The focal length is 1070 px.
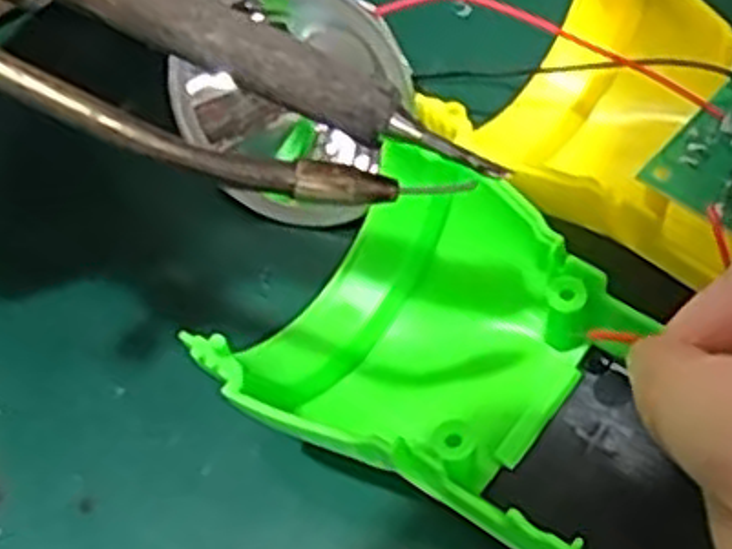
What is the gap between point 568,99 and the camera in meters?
0.199

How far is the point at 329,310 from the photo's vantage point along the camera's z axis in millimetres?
182

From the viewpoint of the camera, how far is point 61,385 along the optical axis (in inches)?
7.44

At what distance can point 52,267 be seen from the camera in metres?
0.206

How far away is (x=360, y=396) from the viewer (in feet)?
0.570

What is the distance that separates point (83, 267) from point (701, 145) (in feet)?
0.371

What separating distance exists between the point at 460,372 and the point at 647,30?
0.246 ft

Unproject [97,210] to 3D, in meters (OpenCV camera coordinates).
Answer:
(-0.050, -0.012, 0.211)

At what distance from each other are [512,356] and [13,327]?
9.0 centimetres

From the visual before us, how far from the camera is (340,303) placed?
182mm

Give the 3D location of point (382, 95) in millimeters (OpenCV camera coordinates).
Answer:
(2, -21, 127)

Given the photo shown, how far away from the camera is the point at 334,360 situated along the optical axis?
0.175 metres

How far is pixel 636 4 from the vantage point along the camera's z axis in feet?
0.628

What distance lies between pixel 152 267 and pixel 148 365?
0.021 meters

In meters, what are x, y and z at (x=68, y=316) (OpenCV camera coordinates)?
(-0.051, 0.008, 0.197)

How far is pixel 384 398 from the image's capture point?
0.172 meters
